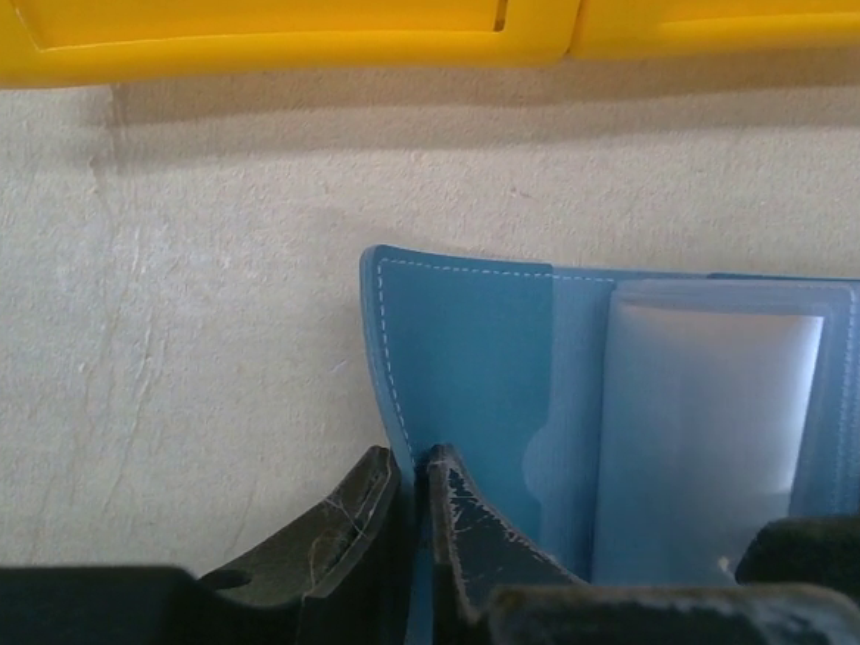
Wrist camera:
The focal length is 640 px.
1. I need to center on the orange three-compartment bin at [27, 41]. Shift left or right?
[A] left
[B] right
A
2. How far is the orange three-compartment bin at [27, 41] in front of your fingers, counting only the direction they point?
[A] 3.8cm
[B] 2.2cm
A
